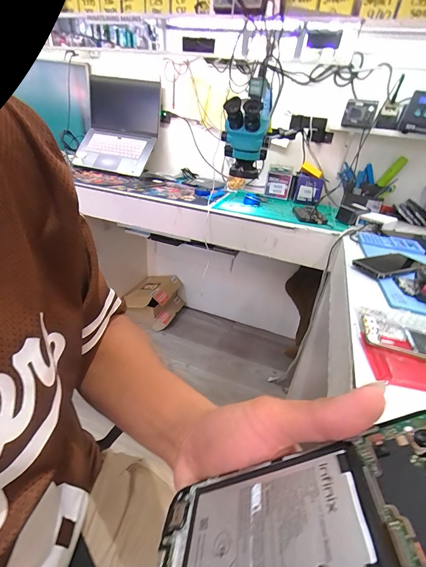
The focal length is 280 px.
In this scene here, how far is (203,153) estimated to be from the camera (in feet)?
4.015

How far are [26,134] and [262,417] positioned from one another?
0.250 metres

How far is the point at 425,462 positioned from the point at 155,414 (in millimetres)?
188

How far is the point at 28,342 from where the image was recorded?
7.56 inches

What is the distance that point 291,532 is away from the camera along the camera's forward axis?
12.5 cm

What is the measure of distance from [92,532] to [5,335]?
292mm

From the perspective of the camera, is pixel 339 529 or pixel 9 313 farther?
pixel 9 313

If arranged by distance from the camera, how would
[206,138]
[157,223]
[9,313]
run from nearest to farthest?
[9,313] → [157,223] → [206,138]

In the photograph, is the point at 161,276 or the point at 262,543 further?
the point at 161,276

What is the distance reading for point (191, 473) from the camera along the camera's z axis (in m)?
0.189

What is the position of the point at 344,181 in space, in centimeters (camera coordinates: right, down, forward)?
(52.7, -40.8, 114.4)

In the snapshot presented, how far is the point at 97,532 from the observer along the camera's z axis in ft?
1.083

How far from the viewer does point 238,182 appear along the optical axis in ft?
3.855

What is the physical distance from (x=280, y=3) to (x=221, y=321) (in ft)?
4.445

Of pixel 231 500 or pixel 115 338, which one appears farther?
pixel 115 338

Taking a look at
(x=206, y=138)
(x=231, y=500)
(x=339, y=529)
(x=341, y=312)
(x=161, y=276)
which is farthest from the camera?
(x=161, y=276)

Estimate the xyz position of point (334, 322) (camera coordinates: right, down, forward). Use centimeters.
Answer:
(38.3, 12.4, 89.6)

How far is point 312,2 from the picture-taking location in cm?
68.8

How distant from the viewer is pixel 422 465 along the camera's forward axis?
0.118 meters

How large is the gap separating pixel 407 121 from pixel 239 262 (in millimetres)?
842

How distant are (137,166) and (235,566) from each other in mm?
1288

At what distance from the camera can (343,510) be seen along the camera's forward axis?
0.120 meters

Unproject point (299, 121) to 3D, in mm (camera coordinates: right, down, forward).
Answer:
(286, -537, 940)
